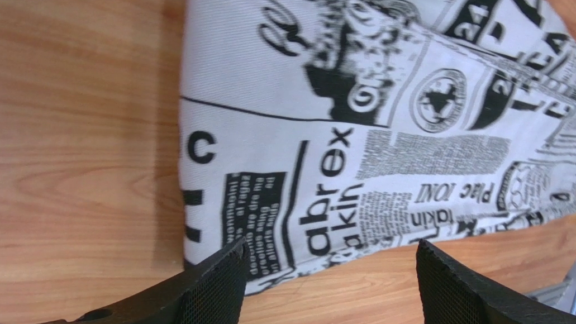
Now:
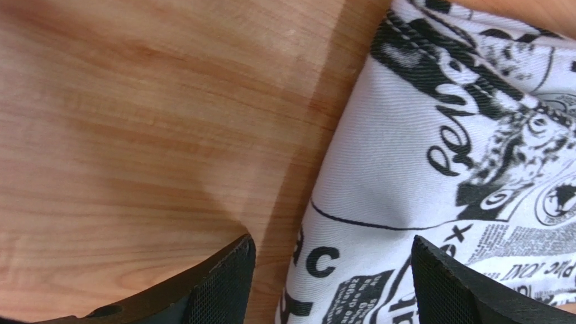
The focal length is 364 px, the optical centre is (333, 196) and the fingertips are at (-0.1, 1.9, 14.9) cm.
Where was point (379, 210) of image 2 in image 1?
[240, 94]
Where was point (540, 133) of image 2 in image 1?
[367, 21]
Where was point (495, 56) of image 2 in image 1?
out of view
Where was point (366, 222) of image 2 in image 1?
[231, 105]
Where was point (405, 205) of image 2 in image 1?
[263, 89]
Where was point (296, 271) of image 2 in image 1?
[182, 162]
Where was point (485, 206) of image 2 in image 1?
[356, 107]
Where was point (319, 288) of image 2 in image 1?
[205, 175]
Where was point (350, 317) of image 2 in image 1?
[256, 222]
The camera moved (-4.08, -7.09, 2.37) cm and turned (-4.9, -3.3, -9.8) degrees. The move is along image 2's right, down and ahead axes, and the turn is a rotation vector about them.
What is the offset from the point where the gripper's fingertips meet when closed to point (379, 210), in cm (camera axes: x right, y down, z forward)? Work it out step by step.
Same point in image 1: (240, 94)
Lens distortion: small
Corrected for the turn = (240, 94) rotated by (4.9, 3.3, 9.8) degrees = (281, 48)
Disparity in y = 48 - 210 = -162 px
Pixels from centre = 48 - 196 = -148 px
Depth = (focal length * move down - pixels from centre * move ahead) / disparity = (364 * (-7.09) - (-148) * 2.37) / (-162) = (-2580.76 - (-350.76)) / (-162) = -2230 / (-162) = 13.8 cm
Right of the camera = (x - centre x) * depth / focal length = (379 - 333) * 13.8 / 364 = 1.7 cm
Down from the camera = (y - centre y) * depth / focal length = (210 - 196) * 13.8 / 364 = 0.5 cm
From the fingertips = (right, down, depth) - fingertips = (1.7, 0.5, 13.8) - (-0.1, 1.9, 14.9) = (1.8, -1.4, -1.1) cm
Between the fingers? maybe
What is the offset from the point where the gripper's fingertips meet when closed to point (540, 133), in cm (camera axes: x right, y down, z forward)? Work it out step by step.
Same point in image 1: (367, 21)
Lens distortion: small
Corrected for the turn = (367, 21) rotated by (4.9, 3.3, 9.8) degrees = (424, -10)
Disparity in y = -10 - 133 = -143 px
Pixels from centre = -10 - 196 = -206 px
Depth = (focal length * move down - pixels from centre * move ahead) / disparity = (364 * (-7.09) - (-206) * 2.37) / (-143) = (-2580.76 - (-488.22)) / (-143) = -2092.54 / (-143) = 14.6 cm
Right of the camera = (x - centre x) * depth / focal length = (540 - 333) * 14.6 / 364 = 8.3 cm
Down from the camera = (y - centre y) * depth / focal length = (133 - 196) * 14.6 / 364 = -2.5 cm
From the fingertips = (right, down, depth) - fingertips = (8.3, -2.5, 14.6) - (-0.1, 1.9, 14.9) = (8.4, -4.4, -0.3) cm
Between the fingers? no
